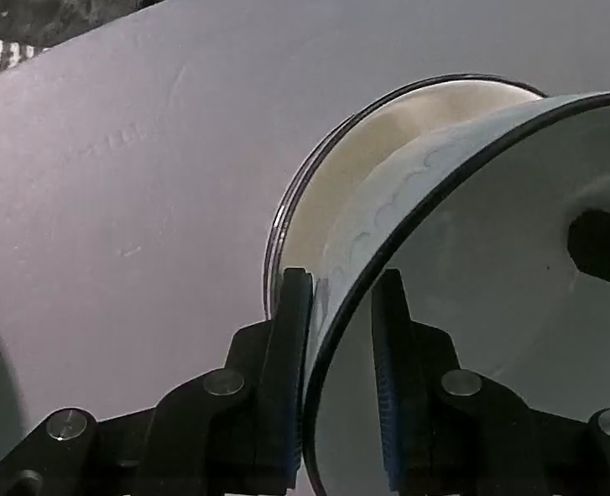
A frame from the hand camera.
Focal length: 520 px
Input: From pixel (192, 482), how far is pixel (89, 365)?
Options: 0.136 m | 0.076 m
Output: 0.136 m
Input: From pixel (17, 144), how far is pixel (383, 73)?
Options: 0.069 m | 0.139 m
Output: 0.139 m
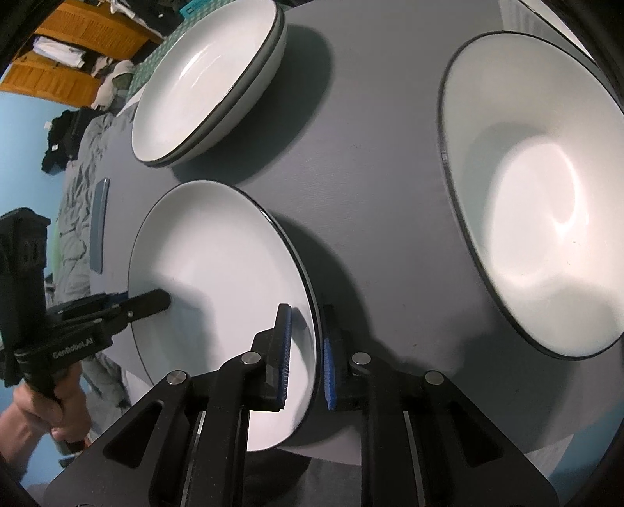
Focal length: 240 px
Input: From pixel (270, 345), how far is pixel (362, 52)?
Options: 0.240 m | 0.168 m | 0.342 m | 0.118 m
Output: 0.168 m
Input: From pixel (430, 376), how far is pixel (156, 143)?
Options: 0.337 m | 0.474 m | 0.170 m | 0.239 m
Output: 0.239 m
